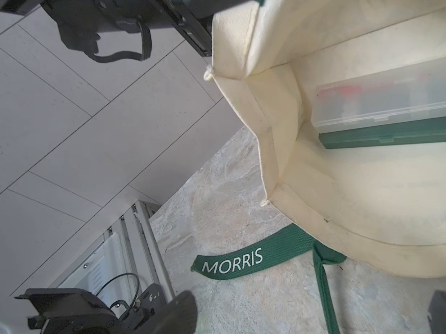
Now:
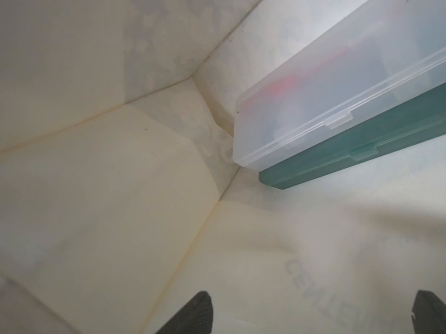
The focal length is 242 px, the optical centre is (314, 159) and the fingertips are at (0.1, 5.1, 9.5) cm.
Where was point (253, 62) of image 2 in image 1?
[332, 69]
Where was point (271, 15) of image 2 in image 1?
[354, 48]
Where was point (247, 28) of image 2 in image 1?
[336, 49]
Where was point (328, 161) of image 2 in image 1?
[365, 138]
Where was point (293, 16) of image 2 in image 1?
[366, 54]
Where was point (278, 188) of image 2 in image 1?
[325, 147]
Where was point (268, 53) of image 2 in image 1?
[343, 68]
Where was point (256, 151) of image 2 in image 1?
[327, 120]
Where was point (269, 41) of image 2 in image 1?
[347, 62]
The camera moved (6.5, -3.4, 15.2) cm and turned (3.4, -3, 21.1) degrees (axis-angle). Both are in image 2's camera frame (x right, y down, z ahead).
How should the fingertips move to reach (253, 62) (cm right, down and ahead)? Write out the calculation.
Same point in image 1: (332, 69)
Lens distortion: small, but non-square pixels can throw off triangulation
Depth by eye: about 24.4 cm
Right of the camera: about -6.2 cm
Down from the camera: about -9.1 cm
From the fingertips = (right, down, depth) - fingertips = (-6.2, -9.1, 24.4) - (0.1, 5.1, 9.5) = (-6.3, -14.2, 14.9) cm
Between the fingers? no
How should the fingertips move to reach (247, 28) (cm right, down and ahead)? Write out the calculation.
Same point in image 1: (336, 49)
Lens distortion: small, but non-square pixels can throw off triangulation
Depth by eye: about 22.2 cm
Right of the camera: about -6.2 cm
Down from the camera: about -11.2 cm
From the fingertips = (right, down, depth) - fingertips = (-6.2, -11.2, 22.2) - (0.1, 5.1, 9.5) = (-6.3, -16.3, 12.7) cm
Between the fingers? no
